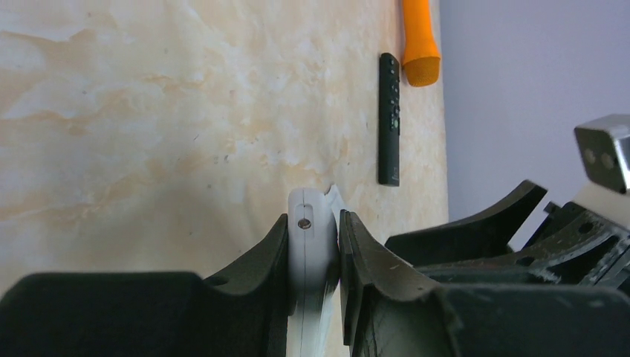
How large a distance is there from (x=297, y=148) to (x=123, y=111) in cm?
12.2

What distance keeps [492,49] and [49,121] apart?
0.744 m

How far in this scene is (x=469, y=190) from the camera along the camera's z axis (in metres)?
0.684

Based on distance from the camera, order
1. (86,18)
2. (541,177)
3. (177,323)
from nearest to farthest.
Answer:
(177,323) < (86,18) < (541,177)

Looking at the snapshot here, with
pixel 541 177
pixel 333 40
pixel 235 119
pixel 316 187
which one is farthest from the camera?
pixel 541 177

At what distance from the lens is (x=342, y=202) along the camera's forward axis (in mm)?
290

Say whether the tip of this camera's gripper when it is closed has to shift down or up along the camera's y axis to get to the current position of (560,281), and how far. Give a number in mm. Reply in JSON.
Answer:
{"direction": "down", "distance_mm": 35}

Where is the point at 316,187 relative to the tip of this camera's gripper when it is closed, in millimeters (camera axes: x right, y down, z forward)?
(-3, -12, 107)

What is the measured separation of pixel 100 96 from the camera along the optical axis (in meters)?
0.129

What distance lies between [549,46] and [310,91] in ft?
1.937

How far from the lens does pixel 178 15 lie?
15.9 cm

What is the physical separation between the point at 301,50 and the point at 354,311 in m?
0.203

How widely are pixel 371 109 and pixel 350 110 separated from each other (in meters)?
0.052

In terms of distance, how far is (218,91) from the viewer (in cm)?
17.8

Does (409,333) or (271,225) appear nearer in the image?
(409,333)

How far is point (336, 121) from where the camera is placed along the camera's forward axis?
0.936 ft

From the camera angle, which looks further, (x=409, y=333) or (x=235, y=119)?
(x=235, y=119)

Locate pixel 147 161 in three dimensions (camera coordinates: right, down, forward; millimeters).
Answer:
(-78, -8, 144)

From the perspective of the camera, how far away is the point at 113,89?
13.3cm

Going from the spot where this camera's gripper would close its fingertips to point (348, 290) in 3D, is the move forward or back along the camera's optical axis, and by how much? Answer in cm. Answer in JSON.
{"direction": "back", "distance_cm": 4.1}

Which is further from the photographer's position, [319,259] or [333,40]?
[333,40]

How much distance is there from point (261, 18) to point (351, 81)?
4.97 inches

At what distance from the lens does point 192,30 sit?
0.165 meters

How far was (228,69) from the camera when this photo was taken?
7.28 inches

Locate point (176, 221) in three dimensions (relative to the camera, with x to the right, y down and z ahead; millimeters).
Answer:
(-70, 21, 155)

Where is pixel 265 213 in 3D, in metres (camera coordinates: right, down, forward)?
(-0.035, 0.023, 0.207)

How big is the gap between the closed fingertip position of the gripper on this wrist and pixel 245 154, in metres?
0.072
